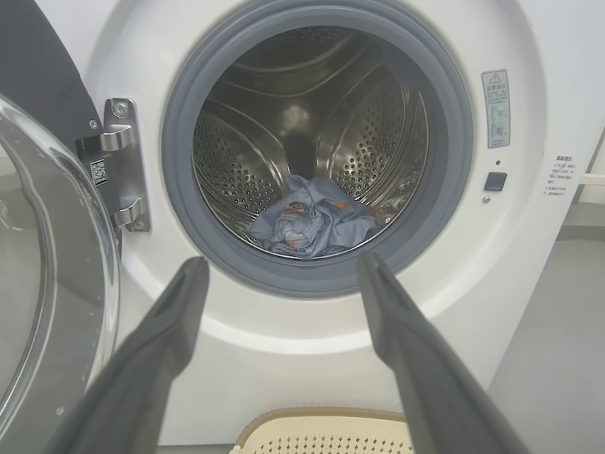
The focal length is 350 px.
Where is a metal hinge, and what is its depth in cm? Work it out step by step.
Pixel: (108, 150)
Edge pixels: (104, 108), (119, 225)
Apparent size = √((119 − 104)² + (225 − 108)²) = 118 px
Actual size ≈ 11.2 cm
Distance = focal length × actual size / apparent size = 350 × 11.2 / 118 = 33.2 cm
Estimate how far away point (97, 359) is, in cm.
22.1
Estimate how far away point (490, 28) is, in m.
0.318
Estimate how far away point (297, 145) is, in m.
0.704
